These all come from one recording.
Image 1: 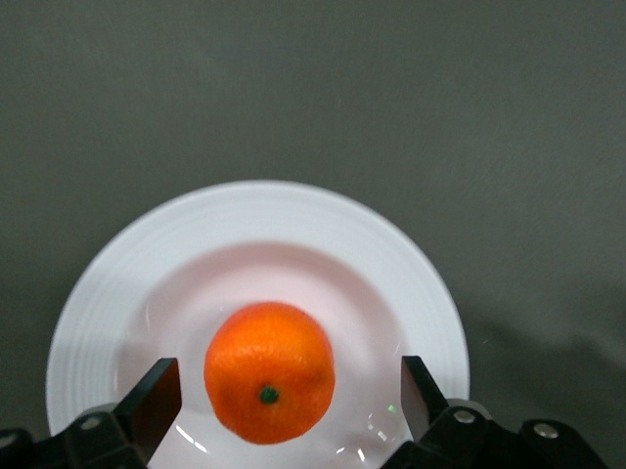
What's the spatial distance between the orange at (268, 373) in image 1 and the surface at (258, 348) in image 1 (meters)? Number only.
0.012
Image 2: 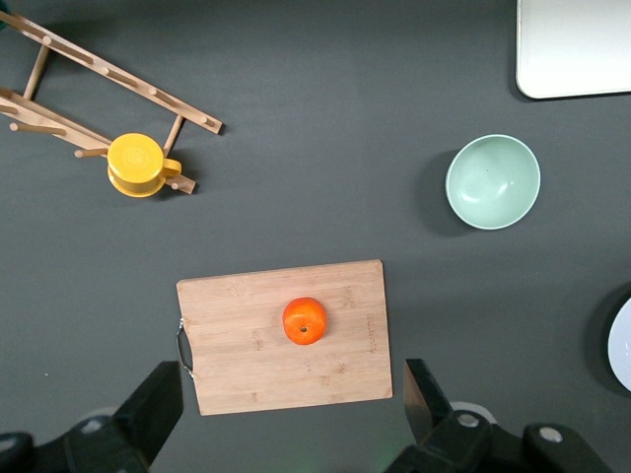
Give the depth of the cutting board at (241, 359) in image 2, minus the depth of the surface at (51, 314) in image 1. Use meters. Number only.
0.420
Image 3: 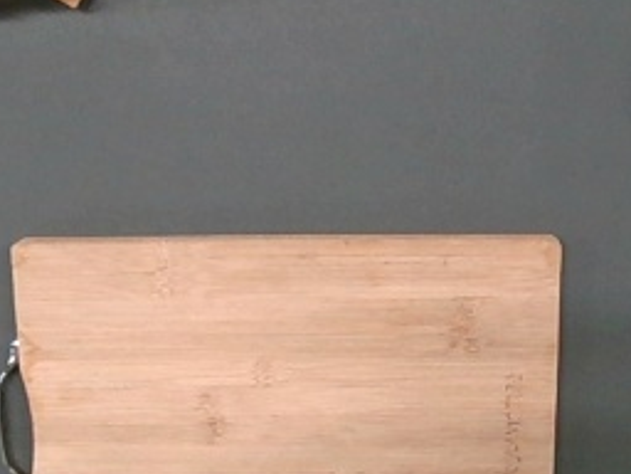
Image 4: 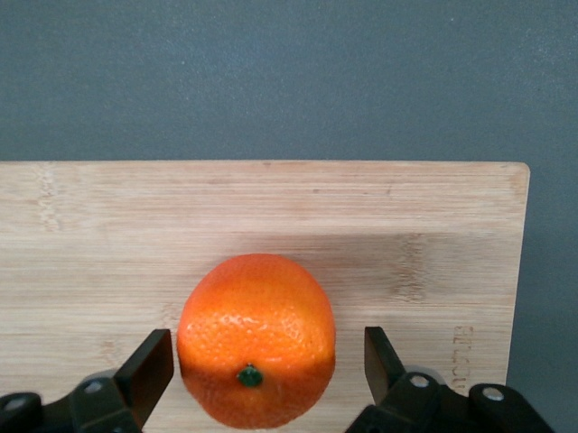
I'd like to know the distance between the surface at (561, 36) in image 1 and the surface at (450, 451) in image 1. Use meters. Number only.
0.253
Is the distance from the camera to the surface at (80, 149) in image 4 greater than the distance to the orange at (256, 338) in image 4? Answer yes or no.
Yes
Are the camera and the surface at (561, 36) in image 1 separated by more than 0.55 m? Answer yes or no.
No
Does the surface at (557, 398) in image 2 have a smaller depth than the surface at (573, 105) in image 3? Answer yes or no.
No
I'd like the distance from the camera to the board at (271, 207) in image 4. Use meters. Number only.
0.174
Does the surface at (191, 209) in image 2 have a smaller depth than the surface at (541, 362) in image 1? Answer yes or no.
No
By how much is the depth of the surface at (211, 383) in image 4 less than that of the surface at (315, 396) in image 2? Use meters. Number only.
0.523
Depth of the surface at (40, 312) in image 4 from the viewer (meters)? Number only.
0.187
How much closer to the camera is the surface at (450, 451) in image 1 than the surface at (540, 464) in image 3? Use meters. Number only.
0.505
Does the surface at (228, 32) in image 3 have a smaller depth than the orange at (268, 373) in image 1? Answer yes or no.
No
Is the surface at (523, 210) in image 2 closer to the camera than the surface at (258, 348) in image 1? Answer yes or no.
No
